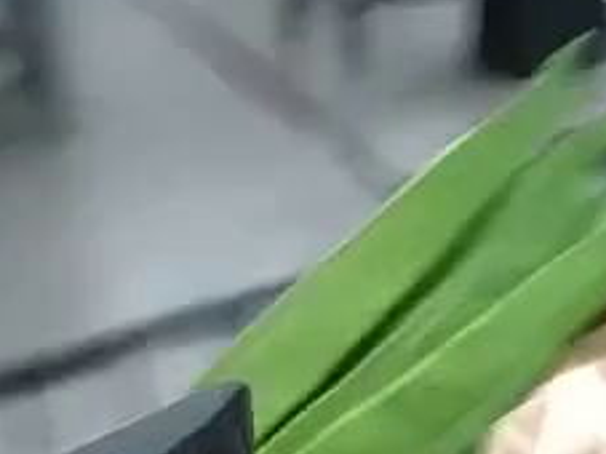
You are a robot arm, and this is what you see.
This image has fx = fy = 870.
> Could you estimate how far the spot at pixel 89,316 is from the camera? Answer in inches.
Roughly 84.7 inches
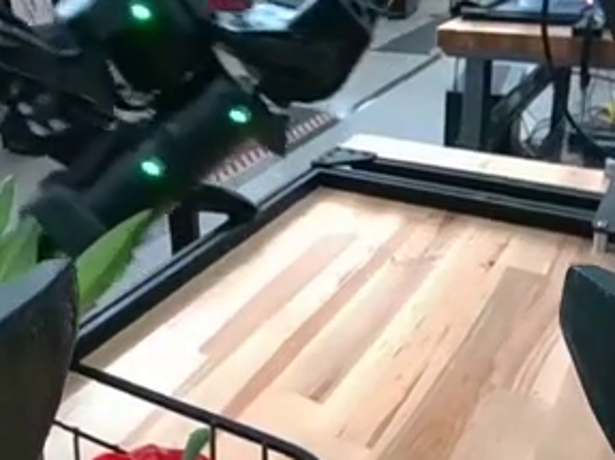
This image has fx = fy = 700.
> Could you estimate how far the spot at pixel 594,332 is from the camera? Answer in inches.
Roughly 4.0 inches
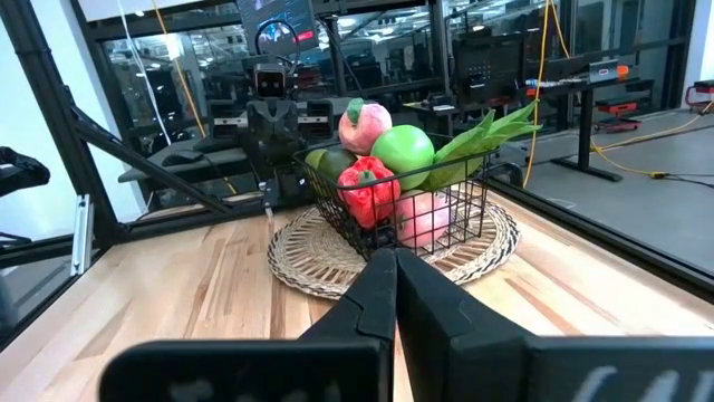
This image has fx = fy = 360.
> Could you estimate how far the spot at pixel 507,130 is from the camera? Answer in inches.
Roughly 16.0 inches
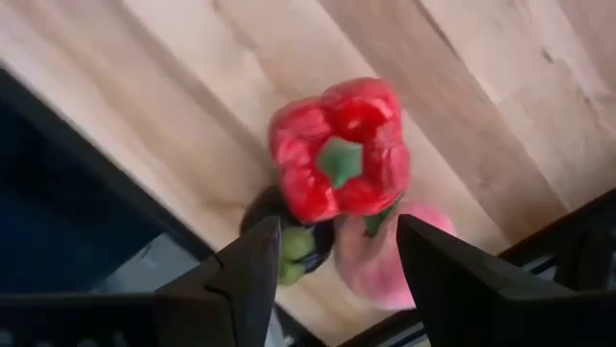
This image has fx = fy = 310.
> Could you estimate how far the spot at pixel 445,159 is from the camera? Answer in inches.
Roughly 8.6 inches
